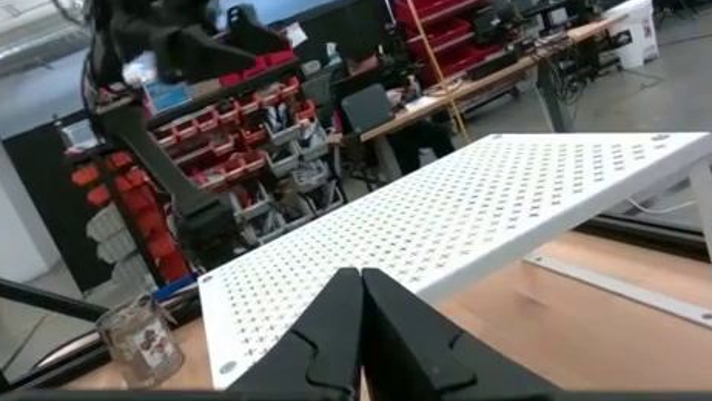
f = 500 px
Q1. How far from the camera would you say point (x=594, y=375) is, in metres? Leave out the unit.
A1. 0.35

Q2. Guess how far the large white perforated board at pixel (x=475, y=215) is from the lens. Report lengths in metres. Leave out the unit.
A2. 0.33

